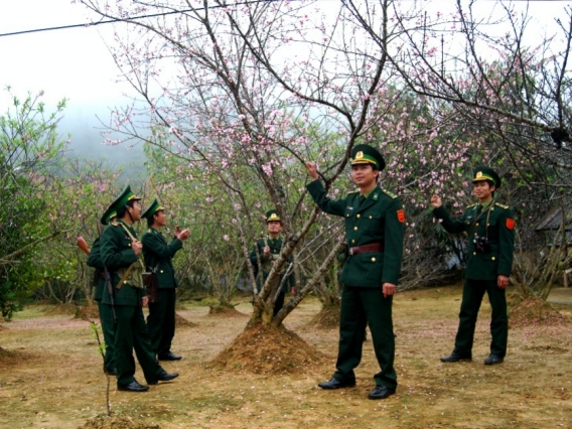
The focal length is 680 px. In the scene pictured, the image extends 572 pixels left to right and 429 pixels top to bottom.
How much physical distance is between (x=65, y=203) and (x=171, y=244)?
14.2ft

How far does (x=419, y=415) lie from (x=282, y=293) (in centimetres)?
406

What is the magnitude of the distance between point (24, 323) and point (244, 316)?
4867mm

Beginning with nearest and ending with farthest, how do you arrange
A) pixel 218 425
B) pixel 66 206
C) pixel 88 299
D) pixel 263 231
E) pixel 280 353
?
pixel 218 425, pixel 280 353, pixel 66 206, pixel 263 231, pixel 88 299

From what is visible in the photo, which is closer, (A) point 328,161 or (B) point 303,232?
(B) point 303,232

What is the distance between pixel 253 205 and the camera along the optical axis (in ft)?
38.2

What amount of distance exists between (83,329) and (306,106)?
24.1ft

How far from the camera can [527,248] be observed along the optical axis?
49.7 feet

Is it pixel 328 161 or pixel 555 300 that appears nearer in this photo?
pixel 328 161

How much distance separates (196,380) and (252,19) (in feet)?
11.5

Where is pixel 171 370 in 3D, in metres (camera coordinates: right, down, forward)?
(-1.22, 1.66, 7.28)

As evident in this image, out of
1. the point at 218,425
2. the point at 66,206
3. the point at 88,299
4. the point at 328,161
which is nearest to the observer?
the point at 218,425

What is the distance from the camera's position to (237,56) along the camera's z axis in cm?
750

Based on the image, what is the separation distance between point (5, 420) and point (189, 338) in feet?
18.7

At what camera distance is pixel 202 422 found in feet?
15.7

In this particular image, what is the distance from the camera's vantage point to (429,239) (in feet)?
68.0

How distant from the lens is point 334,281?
1222 centimetres

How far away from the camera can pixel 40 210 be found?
793 centimetres

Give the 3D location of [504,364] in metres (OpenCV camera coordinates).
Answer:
(2.19, 1.50, 6.91)

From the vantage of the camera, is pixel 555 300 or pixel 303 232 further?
pixel 555 300

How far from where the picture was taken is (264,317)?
7.13 metres

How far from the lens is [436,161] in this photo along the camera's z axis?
10.8 metres

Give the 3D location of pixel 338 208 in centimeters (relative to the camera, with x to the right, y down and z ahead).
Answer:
(47, -5, 609)
